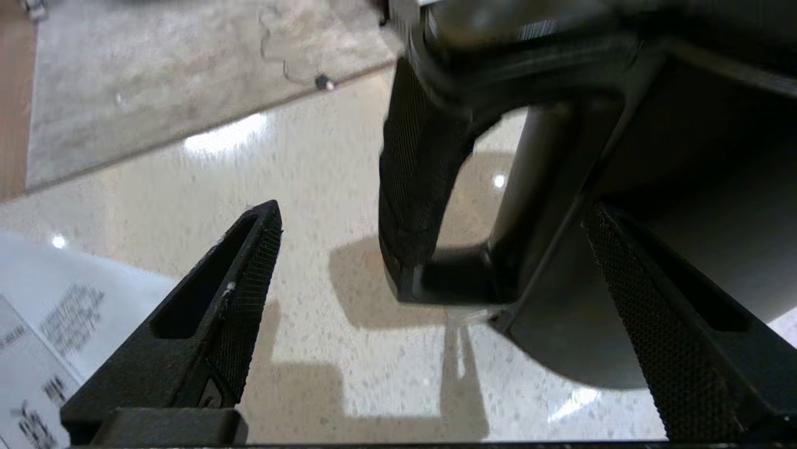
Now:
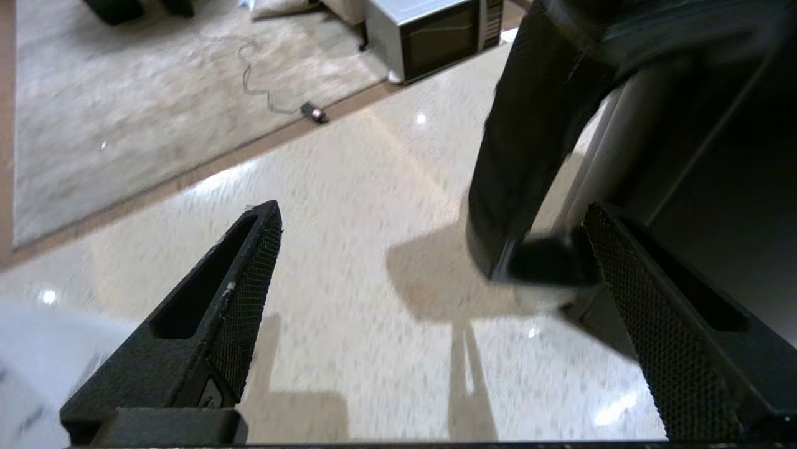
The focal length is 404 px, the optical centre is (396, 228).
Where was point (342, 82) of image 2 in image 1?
[359, 57]
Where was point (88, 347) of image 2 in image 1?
[70, 281]
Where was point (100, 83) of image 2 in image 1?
[120, 36]
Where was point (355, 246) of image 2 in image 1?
[323, 214]
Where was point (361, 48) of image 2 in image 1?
[381, 24]
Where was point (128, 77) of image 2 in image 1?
[148, 31]
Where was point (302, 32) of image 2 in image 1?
[324, 2]
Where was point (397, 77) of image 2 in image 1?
hidden
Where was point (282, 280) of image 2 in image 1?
hidden
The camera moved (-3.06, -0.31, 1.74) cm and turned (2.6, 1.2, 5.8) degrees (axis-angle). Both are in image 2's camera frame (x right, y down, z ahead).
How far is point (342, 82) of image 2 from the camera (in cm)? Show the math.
Same point in image 1: (359, 57)
Lens distortion: small
Corrected for the turn = (359, 57) rotated by (-2.6, -1.2, -5.8) degrees = (335, 83)
Parallax in x = 335 - 342 = -7 px, too small to triangulate
Depth by eye ~ 173.9 cm
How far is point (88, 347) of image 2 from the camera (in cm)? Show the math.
Same point in image 1: (70, 281)
Lens distortion: small
Corrected for the turn = (70, 281) rotated by (-2.6, -1.2, -5.8) degrees = (61, 335)
Parallax in x = 61 - 88 = -27 px
Pixels from centre = 61 - 396 = -335 px
Depth = (focal length * move right - pixels from centre * move ahead) / parallax = (404 * (-3.06) - (-335) * 1.74) / (-27) = (-1236.24 - (-582.9)) / (-27) = -653.34 / (-27) = 24.2 cm
